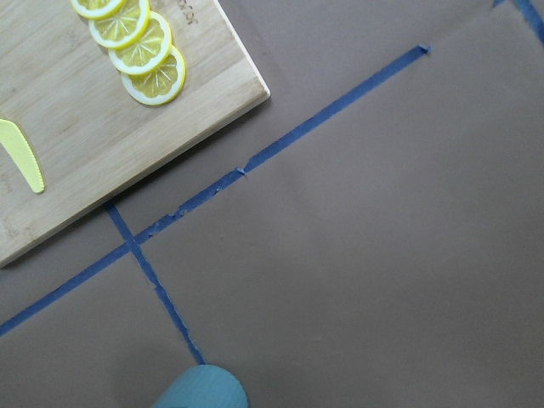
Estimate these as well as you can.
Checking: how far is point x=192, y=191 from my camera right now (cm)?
Roughly 37 cm.
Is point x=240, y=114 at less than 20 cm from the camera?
No.
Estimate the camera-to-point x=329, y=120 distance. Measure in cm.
Roughly 34 cm.
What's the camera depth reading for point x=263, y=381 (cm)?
Roughly 36 cm.
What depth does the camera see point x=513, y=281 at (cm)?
Roughly 33 cm.
